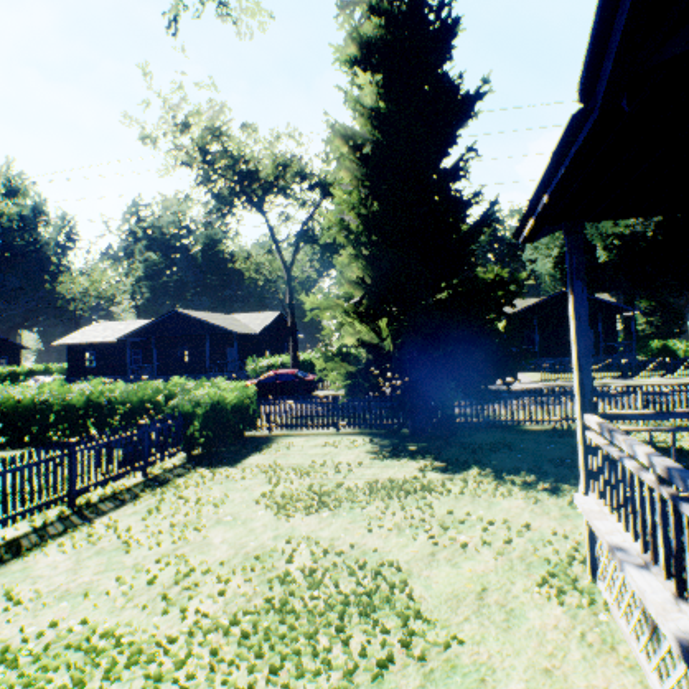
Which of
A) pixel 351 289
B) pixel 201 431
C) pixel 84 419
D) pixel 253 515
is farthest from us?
pixel 84 419

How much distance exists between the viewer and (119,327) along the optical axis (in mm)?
56422

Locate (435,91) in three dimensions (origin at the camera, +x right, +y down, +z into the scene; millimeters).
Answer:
(2702, -7409, 14918)

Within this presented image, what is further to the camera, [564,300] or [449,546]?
[564,300]

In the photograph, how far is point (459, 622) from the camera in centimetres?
583

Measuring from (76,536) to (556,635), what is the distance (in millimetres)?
7874

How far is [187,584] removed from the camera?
727 centimetres

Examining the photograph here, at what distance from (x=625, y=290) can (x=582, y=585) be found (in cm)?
5679

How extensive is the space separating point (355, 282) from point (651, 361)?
23401 mm

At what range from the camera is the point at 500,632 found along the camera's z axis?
5.58m

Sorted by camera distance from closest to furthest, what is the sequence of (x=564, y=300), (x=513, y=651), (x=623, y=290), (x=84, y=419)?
(x=513, y=651) < (x=84, y=419) < (x=564, y=300) < (x=623, y=290)

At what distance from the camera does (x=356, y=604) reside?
6.33m

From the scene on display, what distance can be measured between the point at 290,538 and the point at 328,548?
770 mm

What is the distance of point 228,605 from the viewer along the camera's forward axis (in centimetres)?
659

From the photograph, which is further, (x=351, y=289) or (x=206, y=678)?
(x=351, y=289)

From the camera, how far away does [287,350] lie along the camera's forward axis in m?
58.1

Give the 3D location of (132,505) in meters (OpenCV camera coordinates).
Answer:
(-4.29, 3.25, 11.18)

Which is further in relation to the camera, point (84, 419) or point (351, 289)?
point (84, 419)

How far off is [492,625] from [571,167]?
186 inches

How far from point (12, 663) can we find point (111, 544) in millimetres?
3335

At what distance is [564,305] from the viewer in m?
42.4

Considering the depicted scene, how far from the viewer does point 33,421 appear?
19833mm

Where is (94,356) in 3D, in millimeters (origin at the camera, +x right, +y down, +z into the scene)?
(-24606, 1050, 53785)
